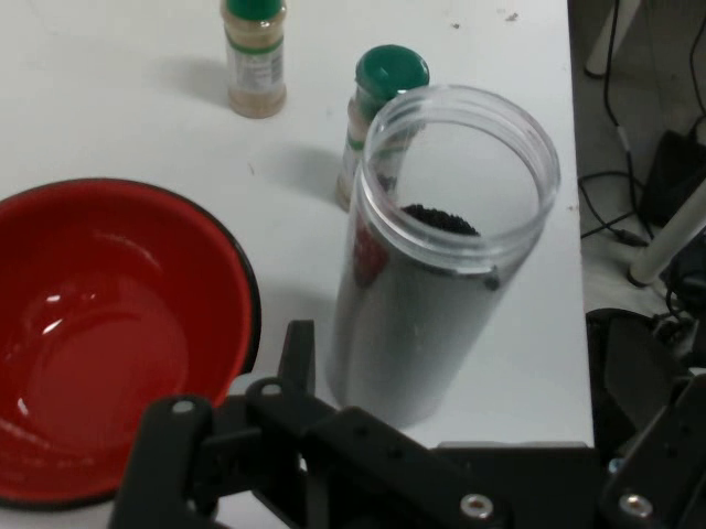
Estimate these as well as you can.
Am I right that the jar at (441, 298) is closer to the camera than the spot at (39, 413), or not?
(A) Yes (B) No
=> A
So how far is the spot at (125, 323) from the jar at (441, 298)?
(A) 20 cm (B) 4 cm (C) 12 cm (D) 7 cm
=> A
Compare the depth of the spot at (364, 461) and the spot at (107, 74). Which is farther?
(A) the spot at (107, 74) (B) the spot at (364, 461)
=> A
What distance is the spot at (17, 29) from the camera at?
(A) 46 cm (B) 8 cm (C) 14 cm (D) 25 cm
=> A
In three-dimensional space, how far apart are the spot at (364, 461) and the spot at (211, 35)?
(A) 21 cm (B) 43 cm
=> B
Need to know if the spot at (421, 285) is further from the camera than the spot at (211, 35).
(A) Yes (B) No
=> B
